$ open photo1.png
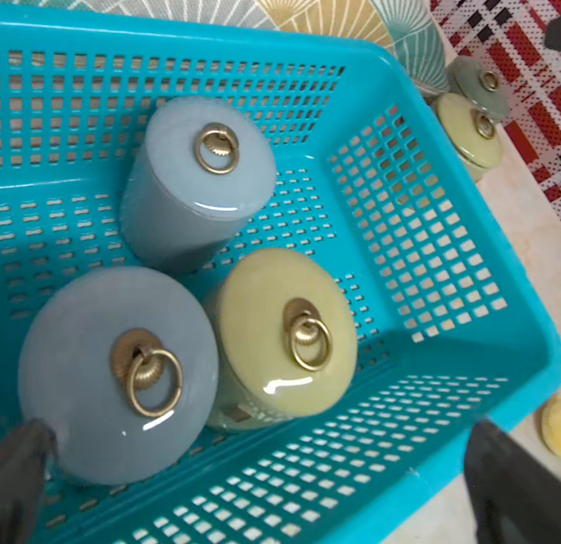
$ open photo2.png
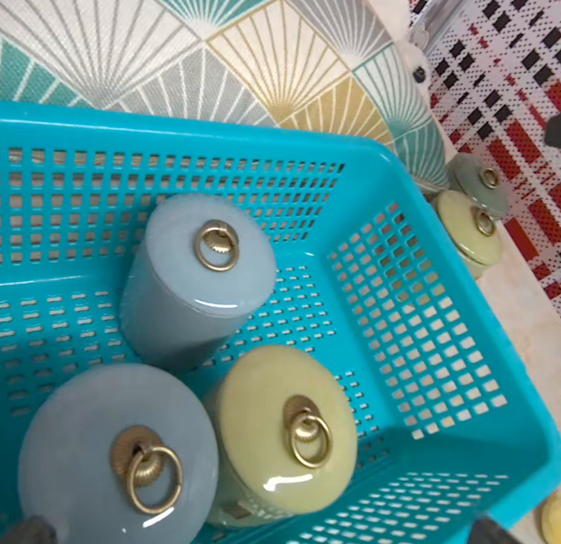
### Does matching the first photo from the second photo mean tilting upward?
no

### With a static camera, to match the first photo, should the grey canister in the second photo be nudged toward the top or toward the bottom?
toward the top

